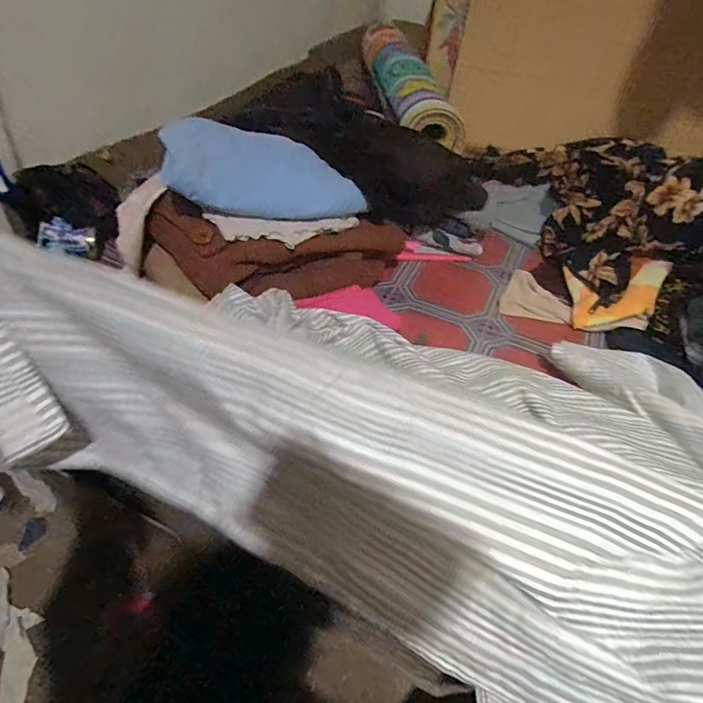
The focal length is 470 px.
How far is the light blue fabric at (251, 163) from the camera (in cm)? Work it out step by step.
Opposite edges: (164, 155), (367, 203)
Physical span ~ 28.5 cm
Apparent span = sqrt((367 - 164)**2 + (203 - 155)**2) = 209 px
Distance = focal length * physical span / apparent span = 470 * 28.5 / 209 = 64.1 cm
